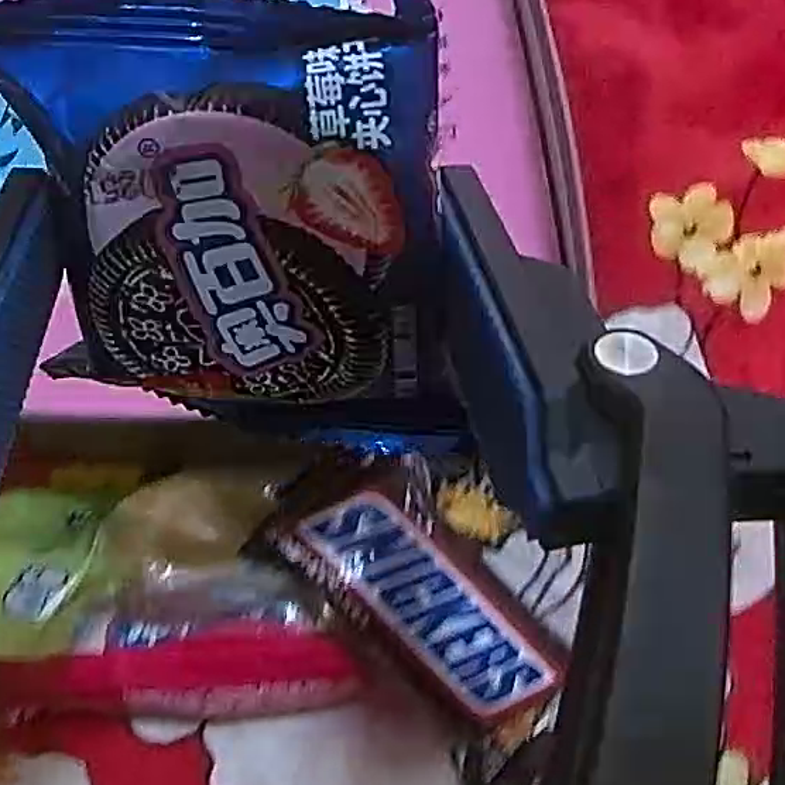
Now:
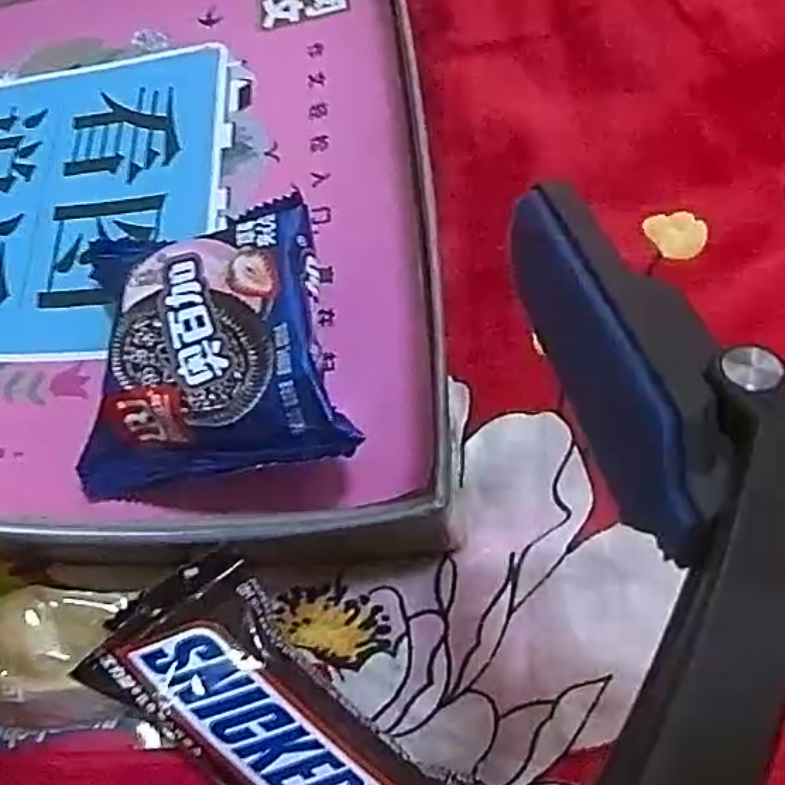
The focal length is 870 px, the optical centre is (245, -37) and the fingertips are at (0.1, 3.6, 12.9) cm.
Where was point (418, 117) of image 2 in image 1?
[537, 49]
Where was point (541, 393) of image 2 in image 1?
[663, 285]
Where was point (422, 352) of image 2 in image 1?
[552, 248]
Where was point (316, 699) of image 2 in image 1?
[472, 572]
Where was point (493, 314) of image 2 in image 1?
[613, 216]
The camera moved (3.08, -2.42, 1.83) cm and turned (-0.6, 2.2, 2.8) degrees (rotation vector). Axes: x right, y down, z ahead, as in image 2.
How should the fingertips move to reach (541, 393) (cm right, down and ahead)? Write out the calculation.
In image 1: (663, 285)
Lens distortion: too large to triangulate
Depth ≈ 17.0 cm
Right of the camera ≈ 6.6 cm
Down from the camera ≈ 9.7 cm
From the fingertips = (right, down, depth) - fingertips = (6.6, 9.7, 17.0) - (0.1, 3.6, 12.9) = (6.5, 6.1, 4.1) cm
Would closing now pinch that exact spot? no
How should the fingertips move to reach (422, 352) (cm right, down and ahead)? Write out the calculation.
In image 1: (552, 248)
Lens distortion: too large to triangulate
Depth ≈ 18.5 cm
Right of the camera ≈ 4.1 cm
Down from the camera ≈ 9.0 cm
From the fingertips = (right, down, depth) - fingertips = (4.1, 9.0, 18.5) - (0.1, 3.6, 12.9) = (4.0, 5.4, 5.6) cm
Would closing now pinch that exact spot? no
